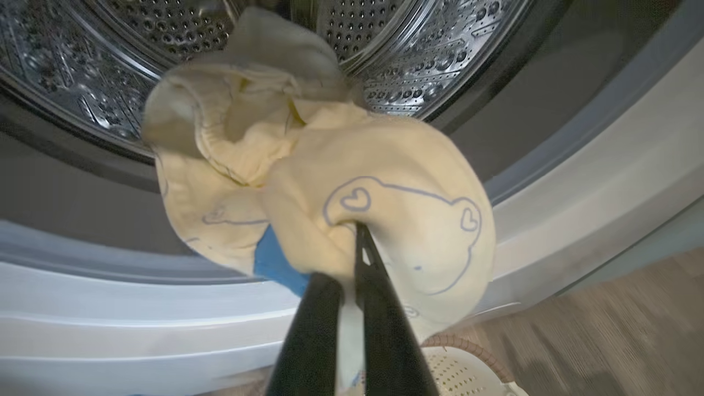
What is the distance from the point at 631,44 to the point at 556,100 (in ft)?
0.098

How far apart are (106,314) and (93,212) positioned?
0.247 feet

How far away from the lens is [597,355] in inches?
15.88

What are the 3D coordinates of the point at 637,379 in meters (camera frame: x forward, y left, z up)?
(0.379, -0.447, -0.290)

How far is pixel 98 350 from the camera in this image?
0.165 m

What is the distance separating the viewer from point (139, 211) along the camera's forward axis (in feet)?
0.465

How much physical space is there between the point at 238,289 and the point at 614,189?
0.238 m

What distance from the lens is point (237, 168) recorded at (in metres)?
0.164

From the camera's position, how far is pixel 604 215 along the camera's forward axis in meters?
0.162

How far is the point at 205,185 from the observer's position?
6.54 inches

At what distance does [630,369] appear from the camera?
38.8cm

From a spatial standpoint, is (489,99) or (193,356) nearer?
(489,99)

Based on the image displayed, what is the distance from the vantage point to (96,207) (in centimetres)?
12.9

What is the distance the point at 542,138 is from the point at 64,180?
0.226 metres

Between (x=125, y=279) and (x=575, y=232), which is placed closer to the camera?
(x=125, y=279)

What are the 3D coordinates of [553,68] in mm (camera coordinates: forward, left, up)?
(114, -89, 55)

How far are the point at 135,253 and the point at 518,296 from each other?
14.01 inches

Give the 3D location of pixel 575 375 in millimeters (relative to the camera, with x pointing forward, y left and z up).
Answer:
(387, -345, -280)

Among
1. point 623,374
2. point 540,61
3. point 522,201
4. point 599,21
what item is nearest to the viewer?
point 599,21

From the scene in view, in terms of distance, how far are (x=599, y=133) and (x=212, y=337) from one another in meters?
0.270

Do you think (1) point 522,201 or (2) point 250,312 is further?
(2) point 250,312

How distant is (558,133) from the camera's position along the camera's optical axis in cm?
11.2

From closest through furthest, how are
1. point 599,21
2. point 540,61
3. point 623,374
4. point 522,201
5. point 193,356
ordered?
point 599,21 → point 540,61 → point 522,201 → point 193,356 → point 623,374
